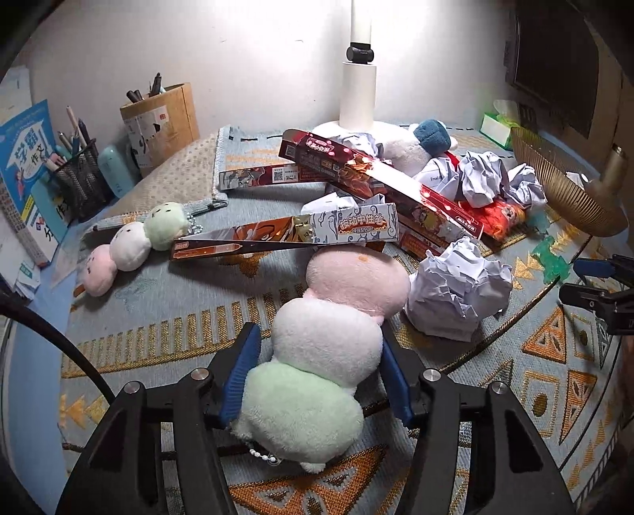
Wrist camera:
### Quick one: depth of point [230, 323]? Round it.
It's 14 cm away.

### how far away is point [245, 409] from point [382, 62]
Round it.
It's about 46 cm.

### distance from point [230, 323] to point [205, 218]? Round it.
Around 11 cm, point to point.

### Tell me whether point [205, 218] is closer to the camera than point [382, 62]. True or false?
true

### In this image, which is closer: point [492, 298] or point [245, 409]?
Point [245, 409].

